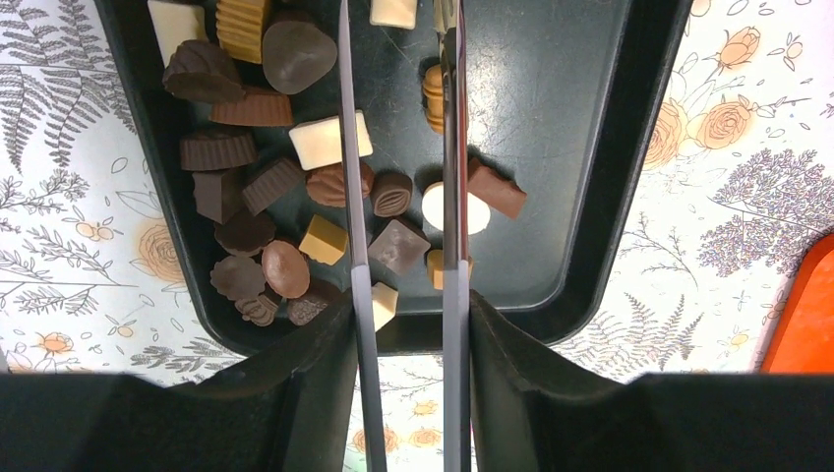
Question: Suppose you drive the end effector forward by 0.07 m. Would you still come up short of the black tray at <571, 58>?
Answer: Yes.

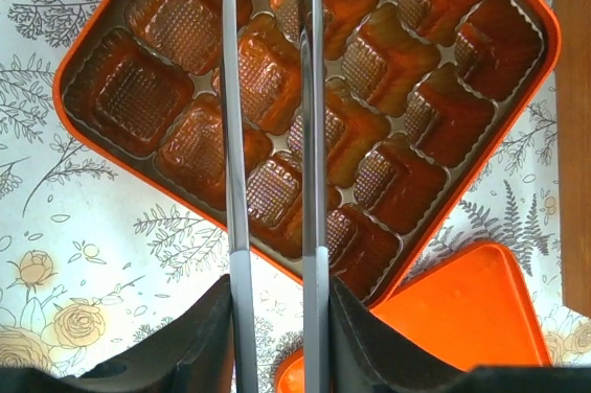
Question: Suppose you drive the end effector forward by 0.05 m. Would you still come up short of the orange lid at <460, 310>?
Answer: Yes.

